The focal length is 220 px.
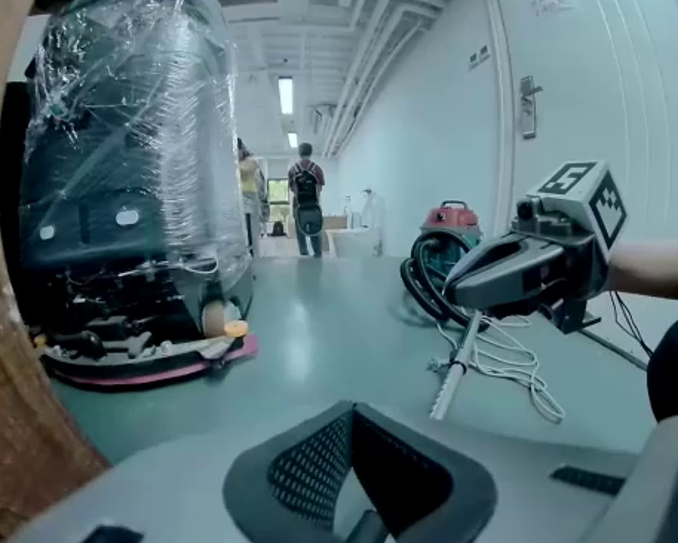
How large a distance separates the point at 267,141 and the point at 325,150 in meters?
1.432

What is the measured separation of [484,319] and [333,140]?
535.3 centimetres

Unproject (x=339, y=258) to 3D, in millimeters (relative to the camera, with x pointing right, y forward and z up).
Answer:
(-1, 1966, 112)

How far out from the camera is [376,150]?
3169mm

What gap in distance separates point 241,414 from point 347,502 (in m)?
0.268

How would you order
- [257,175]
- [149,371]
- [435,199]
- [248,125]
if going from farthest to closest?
[248,125] > [257,175] > [435,199] > [149,371]

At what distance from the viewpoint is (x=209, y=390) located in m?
0.439

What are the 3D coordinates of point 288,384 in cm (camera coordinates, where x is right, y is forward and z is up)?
(-12.2, 48.0, -26.5)

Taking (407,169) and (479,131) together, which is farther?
(407,169)

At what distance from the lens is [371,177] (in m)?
3.441

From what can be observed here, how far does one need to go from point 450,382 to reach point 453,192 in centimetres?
154.8

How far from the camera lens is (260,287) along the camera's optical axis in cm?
118.9

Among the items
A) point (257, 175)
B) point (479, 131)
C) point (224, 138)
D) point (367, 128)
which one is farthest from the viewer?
point (367, 128)

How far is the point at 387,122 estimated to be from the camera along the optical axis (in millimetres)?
2679

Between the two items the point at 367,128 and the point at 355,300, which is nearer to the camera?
the point at 355,300

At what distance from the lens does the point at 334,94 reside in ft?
11.707

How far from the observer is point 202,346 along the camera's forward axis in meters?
0.459

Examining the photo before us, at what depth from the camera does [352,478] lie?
263 mm

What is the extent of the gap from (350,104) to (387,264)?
3313 millimetres

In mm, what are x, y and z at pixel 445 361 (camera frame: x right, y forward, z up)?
(291, 539, -242)

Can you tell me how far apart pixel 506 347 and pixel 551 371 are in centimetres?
15.5

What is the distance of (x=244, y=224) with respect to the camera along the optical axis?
33.45 inches

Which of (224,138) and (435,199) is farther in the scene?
(435,199)
